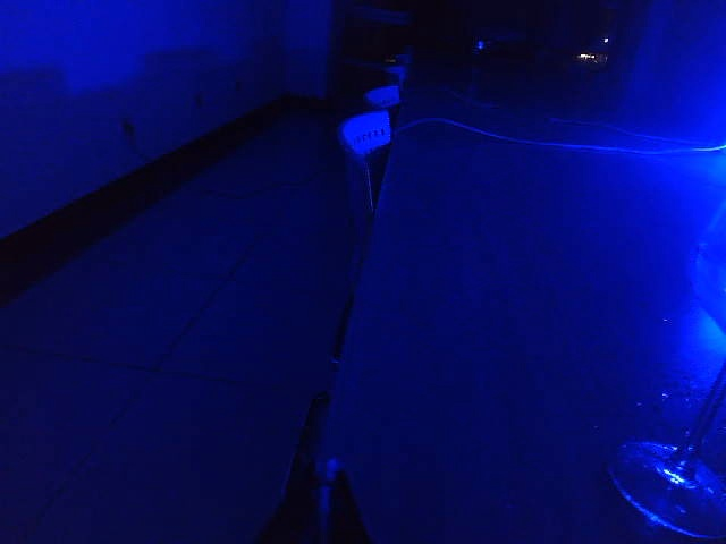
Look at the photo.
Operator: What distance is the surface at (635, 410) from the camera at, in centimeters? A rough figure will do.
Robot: Its depth is about 37 cm.
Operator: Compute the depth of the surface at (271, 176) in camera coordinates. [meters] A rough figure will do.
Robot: 3.07 m, roughly.
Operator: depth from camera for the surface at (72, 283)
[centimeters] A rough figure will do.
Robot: 182 cm, roughly.
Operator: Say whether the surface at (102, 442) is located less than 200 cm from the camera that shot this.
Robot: yes
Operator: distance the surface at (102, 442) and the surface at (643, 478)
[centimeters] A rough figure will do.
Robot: I get 121 cm.
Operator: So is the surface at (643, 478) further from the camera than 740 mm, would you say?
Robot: no
